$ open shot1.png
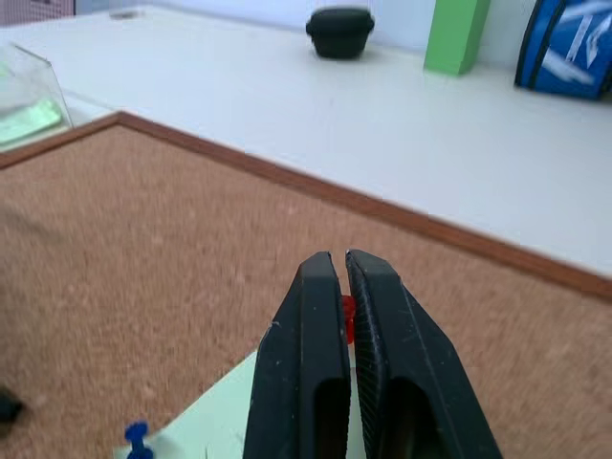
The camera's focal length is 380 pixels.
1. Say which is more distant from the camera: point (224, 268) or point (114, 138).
Point (114, 138).
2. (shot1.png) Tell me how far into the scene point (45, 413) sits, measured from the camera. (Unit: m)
0.124m.
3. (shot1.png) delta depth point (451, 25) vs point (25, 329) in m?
0.286m.
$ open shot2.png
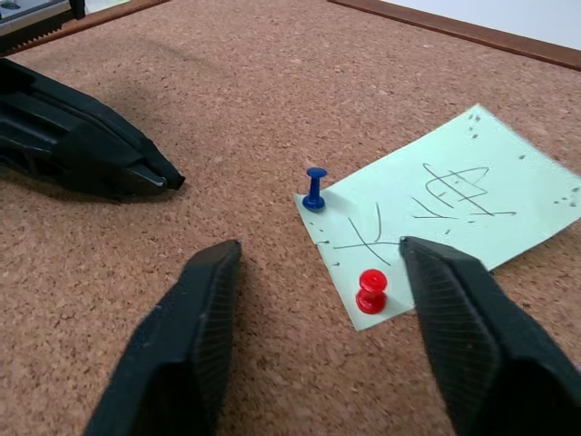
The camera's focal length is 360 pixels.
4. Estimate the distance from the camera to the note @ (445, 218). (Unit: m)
0.114m.
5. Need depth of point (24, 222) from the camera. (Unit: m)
0.122m.
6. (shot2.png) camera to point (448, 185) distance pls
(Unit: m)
0.122m.
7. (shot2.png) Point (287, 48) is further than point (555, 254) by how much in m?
0.096m.
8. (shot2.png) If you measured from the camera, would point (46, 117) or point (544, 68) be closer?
Point (46, 117).
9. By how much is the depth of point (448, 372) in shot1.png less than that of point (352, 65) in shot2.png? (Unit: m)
0.124m.
